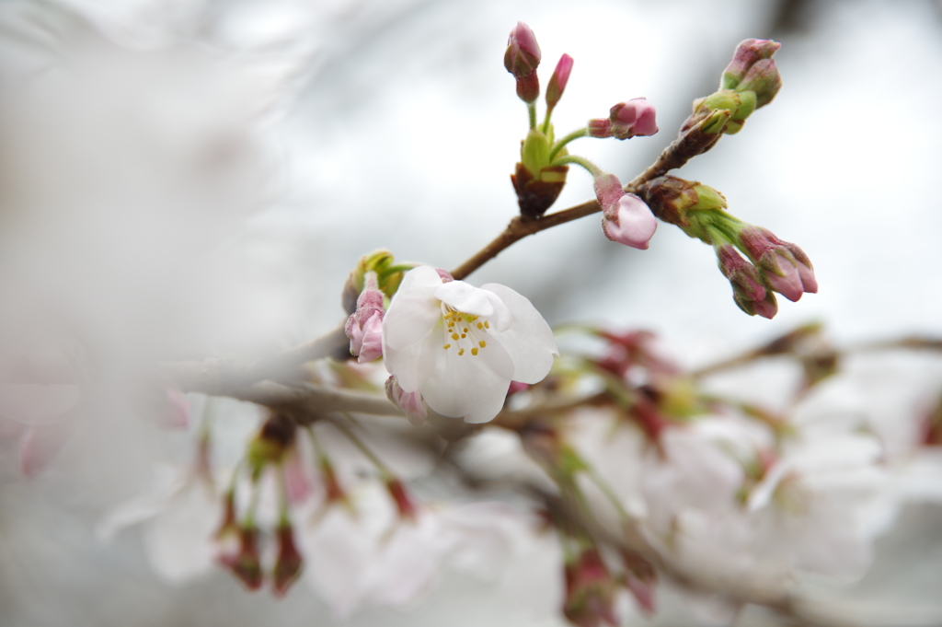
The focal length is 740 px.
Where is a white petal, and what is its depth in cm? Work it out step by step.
Location: (524, 337)
Opposite edges: (506, 285), (542, 380)
Apparent span = sqrt((542 - 506)^2 + (380 - 285)^2) = 102 px
Actual span: about 1.8 cm
Depth = focal length * actual span / apparent span = 740 * 1.8 / 102 = 13.1 cm
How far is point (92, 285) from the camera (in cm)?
10.3
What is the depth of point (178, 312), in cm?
11.1
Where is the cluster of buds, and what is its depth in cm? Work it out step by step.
Location: (542, 137)
Opposite edges: (524, 24), (555, 201)
Apparent span = sqrt((555 - 524)^2 + (201 - 24)^2) = 180 px
Actual span: about 3.2 cm
Depth = focal length * actual span / apparent span = 740 * 3.2 / 180 = 13.2 cm
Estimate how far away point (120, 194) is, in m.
0.110
